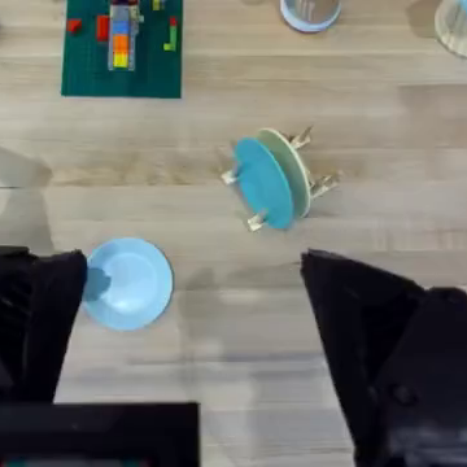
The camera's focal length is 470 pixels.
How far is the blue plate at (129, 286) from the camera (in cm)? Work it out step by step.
Real span ≈ 11.2 cm
Opposite edges: (127, 239), (127, 330)
Apparent span = 330 - 239 = 91 px
Distance from the camera = focal length × real span / apparent span = 470 × 11.2 / 91 = 57.8 cm
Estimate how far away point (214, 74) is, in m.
0.643
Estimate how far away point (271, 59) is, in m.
0.647
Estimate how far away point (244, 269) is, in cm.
60.2
